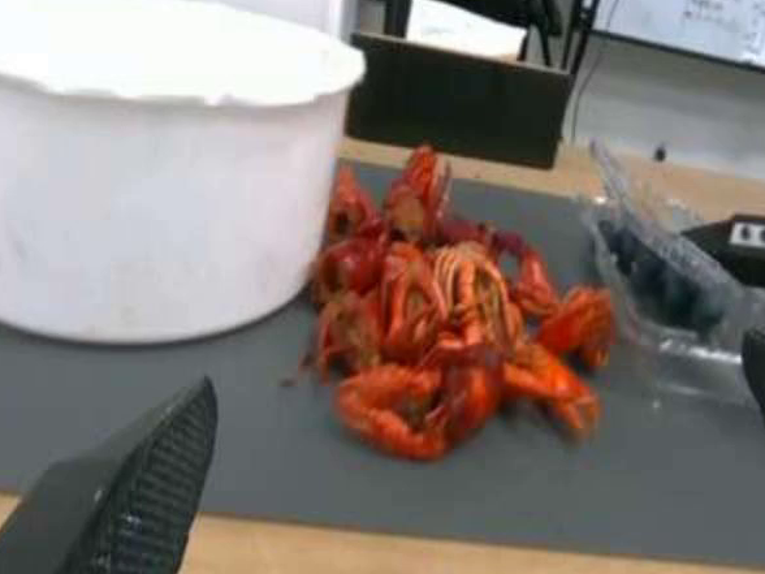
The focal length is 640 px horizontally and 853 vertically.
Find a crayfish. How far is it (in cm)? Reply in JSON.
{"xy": [424, 331], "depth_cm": 27.2}
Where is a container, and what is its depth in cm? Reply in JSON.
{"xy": [121, 152], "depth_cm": 23.5}
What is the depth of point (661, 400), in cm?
31.7
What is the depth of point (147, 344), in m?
0.28
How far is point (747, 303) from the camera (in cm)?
31.6
